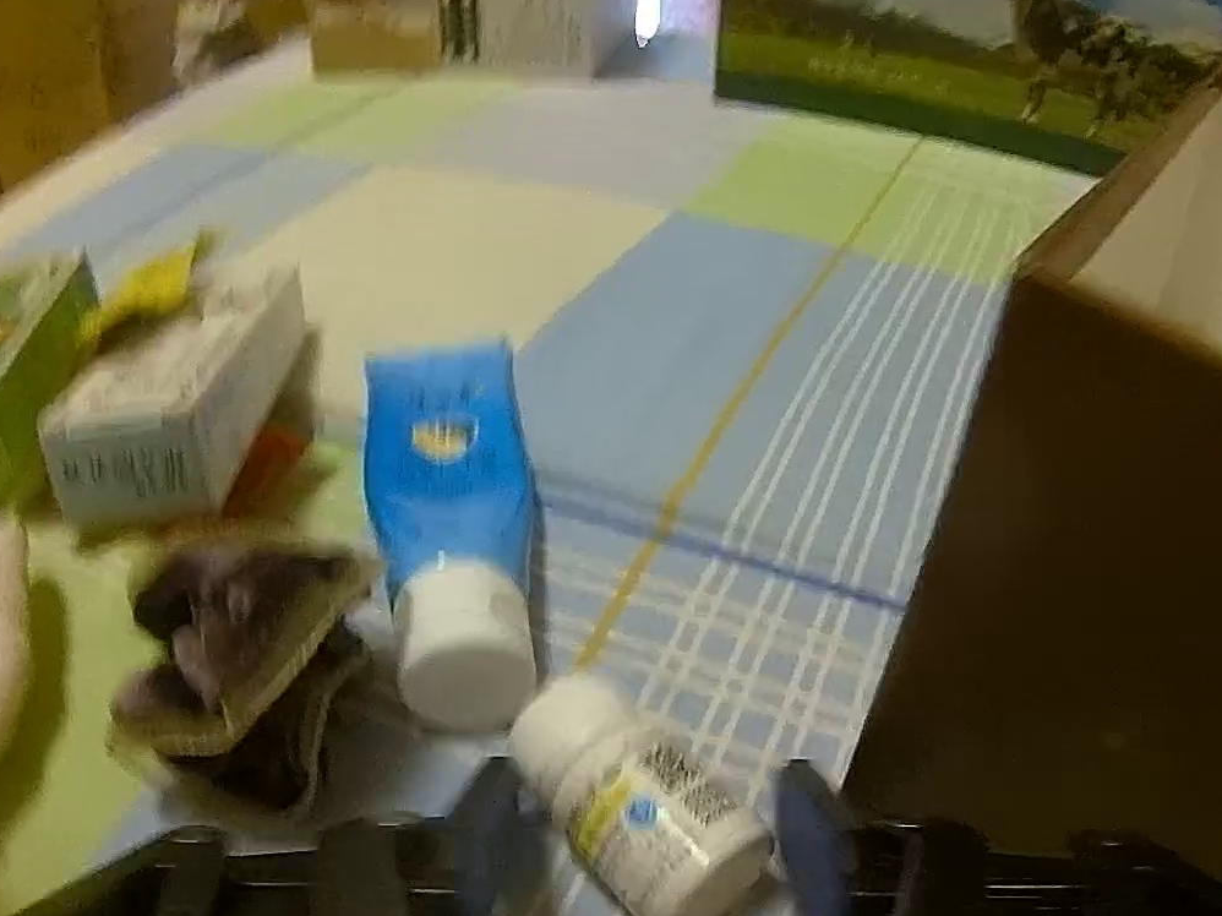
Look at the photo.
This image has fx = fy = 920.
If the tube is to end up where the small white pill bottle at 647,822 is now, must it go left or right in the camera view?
Right.
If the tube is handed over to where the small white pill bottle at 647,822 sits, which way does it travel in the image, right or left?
Right.
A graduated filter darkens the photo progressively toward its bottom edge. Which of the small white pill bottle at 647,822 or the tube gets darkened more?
The small white pill bottle.
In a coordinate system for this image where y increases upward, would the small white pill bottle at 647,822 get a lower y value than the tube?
Yes.
